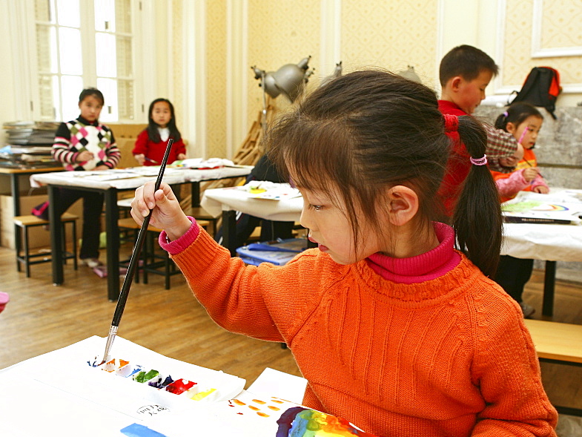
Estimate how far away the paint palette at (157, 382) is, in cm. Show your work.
Endpoints: (89, 366), (244, 384)
True size ≈ 21.7 cm
Size in the image = √((244 - 89)² + (384 - 366)²) = 156 px
Focal length ≈ 580 px
Depth = focal length · true size / size in the image = 580 · 21.7 / 156 = 80.7 cm
